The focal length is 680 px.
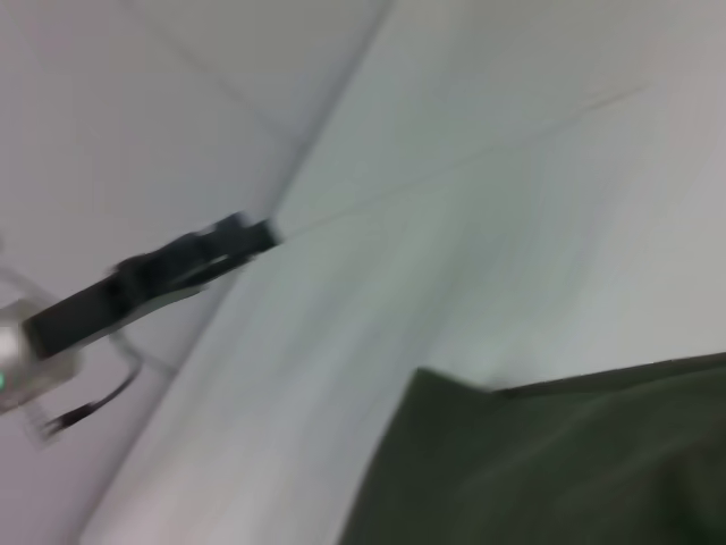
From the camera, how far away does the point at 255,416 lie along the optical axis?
0.61 metres

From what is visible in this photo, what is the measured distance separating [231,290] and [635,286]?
64.5 cm

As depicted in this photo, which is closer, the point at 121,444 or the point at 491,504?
the point at 491,504

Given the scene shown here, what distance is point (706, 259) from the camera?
12.62 inches

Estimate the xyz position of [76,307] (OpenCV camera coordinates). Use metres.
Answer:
(-0.175, 0.019, 0.414)

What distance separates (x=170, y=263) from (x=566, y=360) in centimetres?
22.5

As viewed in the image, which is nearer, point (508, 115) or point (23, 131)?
point (508, 115)

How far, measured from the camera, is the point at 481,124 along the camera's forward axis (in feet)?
1.98

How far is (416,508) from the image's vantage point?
0.948 ft

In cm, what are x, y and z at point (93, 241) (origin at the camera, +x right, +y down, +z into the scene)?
(-33.7, -4.2, 84.8)

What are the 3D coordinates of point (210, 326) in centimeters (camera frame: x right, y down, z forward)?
(-20.4, 6.5, 88.6)

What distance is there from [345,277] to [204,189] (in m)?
0.38

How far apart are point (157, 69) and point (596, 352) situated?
2.496 feet

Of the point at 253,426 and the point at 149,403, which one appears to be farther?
the point at 149,403

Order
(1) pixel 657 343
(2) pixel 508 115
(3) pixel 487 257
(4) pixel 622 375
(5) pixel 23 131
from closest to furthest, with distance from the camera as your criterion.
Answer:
(4) pixel 622 375 → (1) pixel 657 343 → (3) pixel 487 257 → (2) pixel 508 115 → (5) pixel 23 131

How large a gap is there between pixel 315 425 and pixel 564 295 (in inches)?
8.75

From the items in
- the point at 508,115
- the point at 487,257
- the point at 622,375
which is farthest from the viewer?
the point at 508,115

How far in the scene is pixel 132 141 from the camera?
88.6 cm

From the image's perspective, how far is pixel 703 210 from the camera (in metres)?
0.34

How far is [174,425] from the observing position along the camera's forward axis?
76.4 cm

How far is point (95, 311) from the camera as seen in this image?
0.41 meters

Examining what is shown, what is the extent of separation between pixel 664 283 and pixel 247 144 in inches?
29.33

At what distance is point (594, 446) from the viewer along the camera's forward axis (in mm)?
242
